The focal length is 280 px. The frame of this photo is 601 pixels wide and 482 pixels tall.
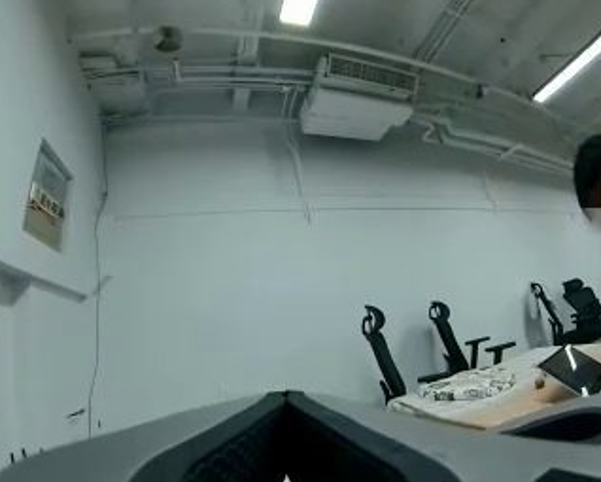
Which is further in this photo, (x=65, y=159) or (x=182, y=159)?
(x=182, y=159)

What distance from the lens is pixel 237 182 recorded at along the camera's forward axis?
236.9 cm

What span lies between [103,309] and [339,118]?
2436 millimetres

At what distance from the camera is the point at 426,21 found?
2.058 m

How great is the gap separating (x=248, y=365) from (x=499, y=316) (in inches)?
106.43

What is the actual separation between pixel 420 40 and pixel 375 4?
60.7 cm

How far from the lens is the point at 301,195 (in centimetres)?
250.4

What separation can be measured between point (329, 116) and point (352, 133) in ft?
1.126

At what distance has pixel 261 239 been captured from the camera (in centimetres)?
227.1

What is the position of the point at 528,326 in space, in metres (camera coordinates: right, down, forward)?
(2.743, 0.977, 2.860)

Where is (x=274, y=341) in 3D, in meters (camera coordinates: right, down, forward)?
(-0.185, 0.749, 2.037)

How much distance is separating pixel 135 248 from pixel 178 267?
374 millimetres

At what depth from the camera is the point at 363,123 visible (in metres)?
2.501

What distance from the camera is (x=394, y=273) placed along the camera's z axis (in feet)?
8.283

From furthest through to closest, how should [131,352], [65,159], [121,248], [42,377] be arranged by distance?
[121,248], [131,352], [65,159], [42,377]

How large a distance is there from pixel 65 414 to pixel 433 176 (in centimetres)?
384.4

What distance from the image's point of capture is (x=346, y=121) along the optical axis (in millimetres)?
2453

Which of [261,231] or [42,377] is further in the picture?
[261,231]

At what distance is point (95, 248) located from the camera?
1818 millimetres

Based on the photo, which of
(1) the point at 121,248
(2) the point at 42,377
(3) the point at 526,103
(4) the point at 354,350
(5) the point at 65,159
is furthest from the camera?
(3) the point at 526,103

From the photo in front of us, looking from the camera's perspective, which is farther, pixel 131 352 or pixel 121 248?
pixel 121 248

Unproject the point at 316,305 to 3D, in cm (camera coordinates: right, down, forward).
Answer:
(13.1, 50.9, 222.0)

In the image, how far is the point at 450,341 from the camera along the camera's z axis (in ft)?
6.476
